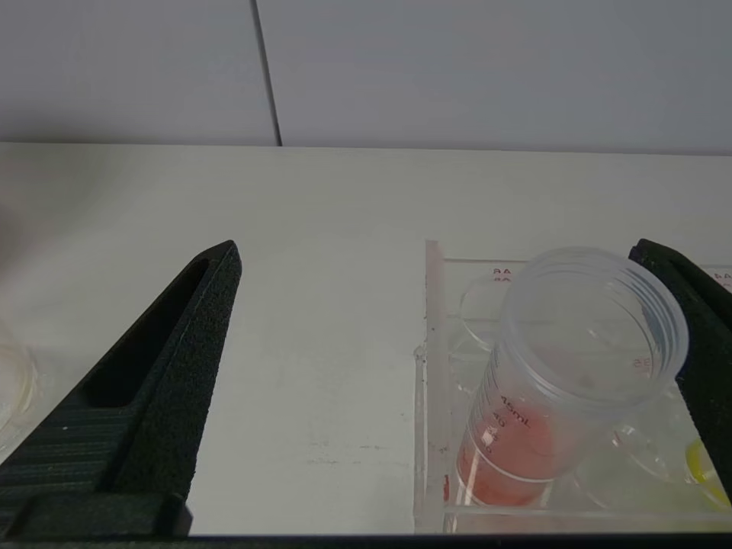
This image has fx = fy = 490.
Please compute the straight-line distance between the spot at pixel (620, 94) and the spot at pixel (154, 346). (Unit: centimeters) Digits only. 33.1
Estimate how far the spot at pixel (419, 398) lies from the spot at pixel (271, 136) in the physical scene. (Unit: centimeters) Digits only. 22.8
What's the distance to the spot at pixel (419, 398) from the camera position? (Unit: centimeters) Digits only. 21.5
What is the Euclidean distance between the spot at pixel (573, 235) and the spot at pixel (427, 68)? (Unit: centimeters) Digits only. 14.1
In this picture, how far from the camera is the spot at pixel (616, 486)? (Unit: centimeters) Digits only. 18.2
Say the depth of the spot at pixel (427, 68). (Unit: centimeters) Digits only. 31.2
Where along the depth axis is the spot at pixel (154, 346), counting from the camera? (Unit: centimeters) Digits only. 8.8
